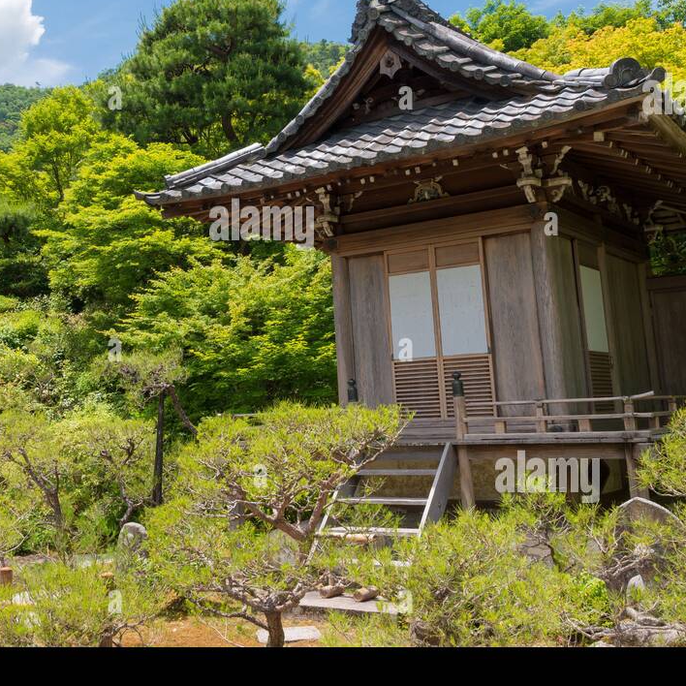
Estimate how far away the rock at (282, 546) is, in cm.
532.4
